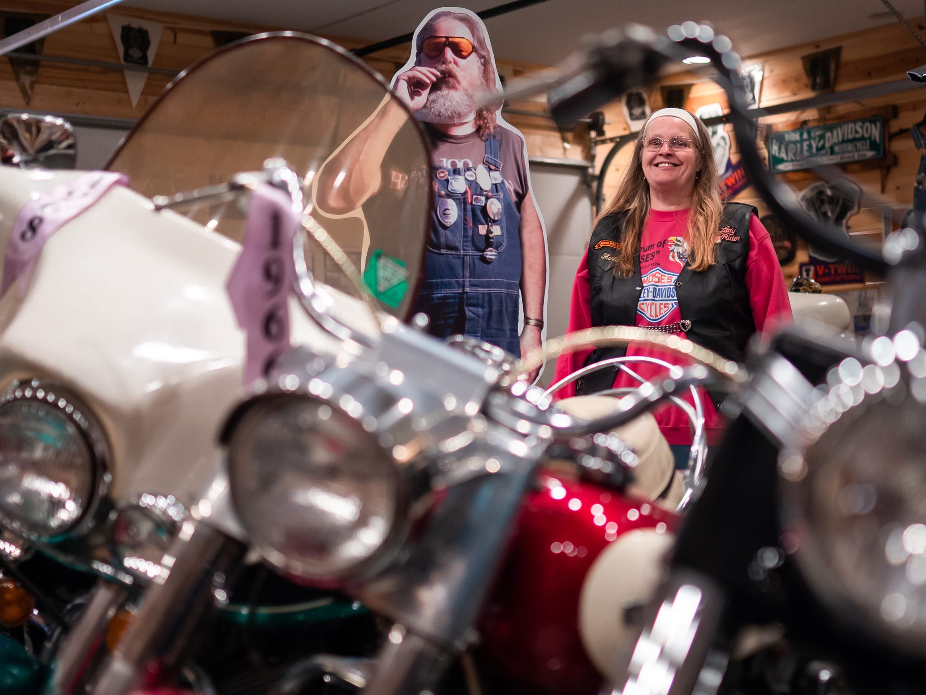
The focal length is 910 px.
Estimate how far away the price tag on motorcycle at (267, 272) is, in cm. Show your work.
Edges: (267, 183), (247, 385)
Physical size: about 16.0 cm
Size in pixels = sqrt((267 - 247)^2 + (385 - 183)^2) = 203 px
Distance = focal length * physical size / size in pixels = 910 * 16.0 / 203 = 71.7 cm
